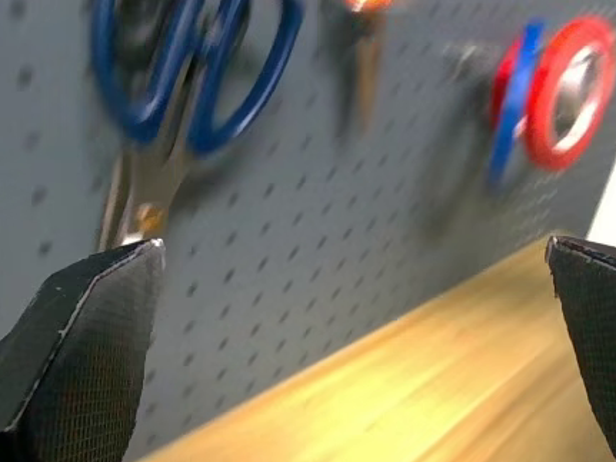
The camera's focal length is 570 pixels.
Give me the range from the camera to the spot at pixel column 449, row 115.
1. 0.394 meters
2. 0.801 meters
1
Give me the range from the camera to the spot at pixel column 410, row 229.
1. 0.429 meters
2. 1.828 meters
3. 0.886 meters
1
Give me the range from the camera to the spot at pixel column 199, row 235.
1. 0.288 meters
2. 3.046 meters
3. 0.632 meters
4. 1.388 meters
1
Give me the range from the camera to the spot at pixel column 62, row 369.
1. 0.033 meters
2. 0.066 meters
2
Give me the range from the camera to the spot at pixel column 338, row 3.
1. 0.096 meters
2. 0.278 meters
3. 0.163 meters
2
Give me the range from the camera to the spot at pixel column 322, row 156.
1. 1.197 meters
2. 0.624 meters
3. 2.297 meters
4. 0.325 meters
4
